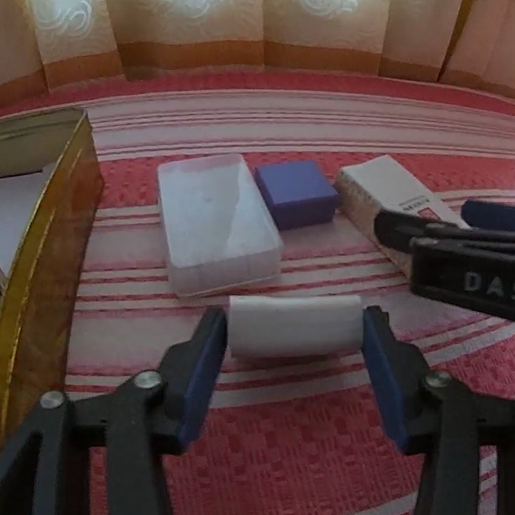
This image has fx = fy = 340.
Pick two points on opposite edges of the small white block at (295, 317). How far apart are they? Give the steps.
Real size ≈ 2.1 cm
Edges: (295, 297), (295, 356)
Apparent size = 356 - 297 = 59 px
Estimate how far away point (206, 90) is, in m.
0.307
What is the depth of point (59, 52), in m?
0.254
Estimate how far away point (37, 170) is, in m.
0.184
